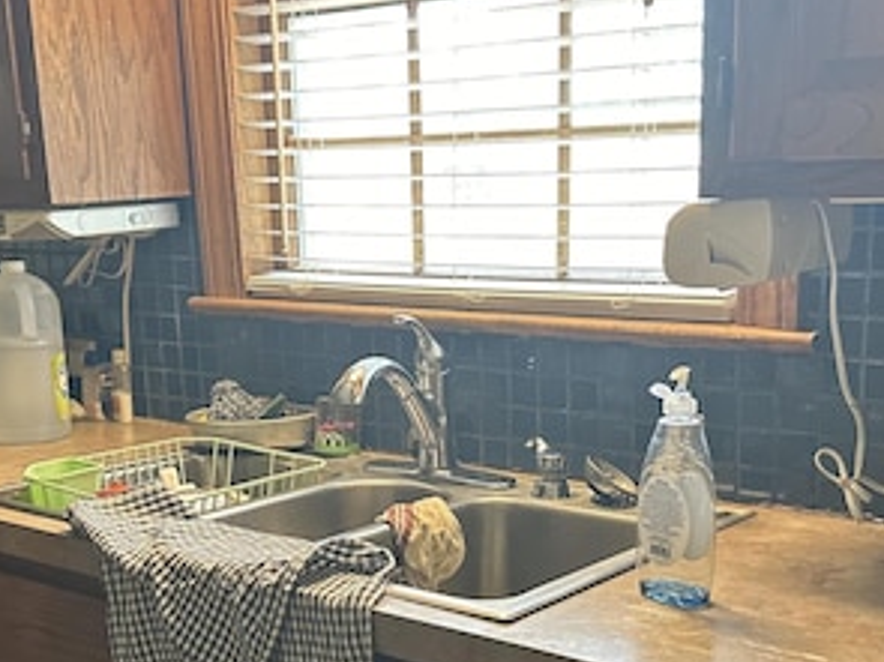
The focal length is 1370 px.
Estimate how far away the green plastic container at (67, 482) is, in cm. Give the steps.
Opposite edges: (22, 485), (101, 485)
Actual span ≈ 11.3 cm
Span in pixels = 101 − 22 = 79 px
Distance from the camera = focal length × actual span / span in pixels = 1370 × 11.3 / 79 = 196.0 cm
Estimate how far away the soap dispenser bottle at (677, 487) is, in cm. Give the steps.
Opposite edges: (677, 366), (675, 609)
Actual span ≈ 24.5 cm
Span in pixels = √((677 − 675)² + (609 − 366)²) = 243 px
Distance from the camera = focal length × actual span / span in pixels = 1370 × 24.5 / 243 = 138.1 cm
